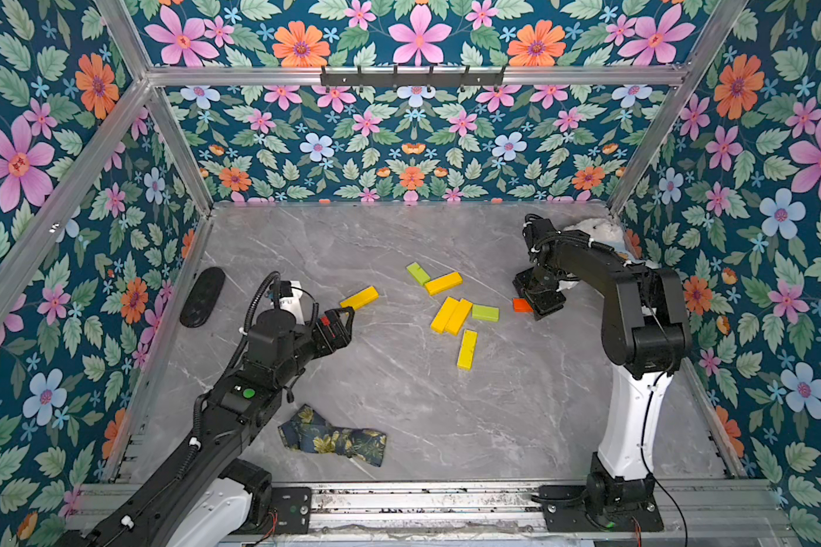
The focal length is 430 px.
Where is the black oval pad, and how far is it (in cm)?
(207, 284), 101.9 cm
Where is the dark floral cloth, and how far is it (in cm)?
(307, 430), 80.7 cm
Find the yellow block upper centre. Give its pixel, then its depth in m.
(451, 280), 1.056 m
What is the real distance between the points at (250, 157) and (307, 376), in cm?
59.3
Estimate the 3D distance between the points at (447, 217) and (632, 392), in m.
0.69
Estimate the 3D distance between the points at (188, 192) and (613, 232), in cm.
111.1
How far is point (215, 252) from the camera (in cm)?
112.5
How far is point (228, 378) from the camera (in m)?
0.62
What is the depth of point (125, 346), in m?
0.92
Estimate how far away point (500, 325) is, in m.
0.99
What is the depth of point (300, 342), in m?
0.70
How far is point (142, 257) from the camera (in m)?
0.98
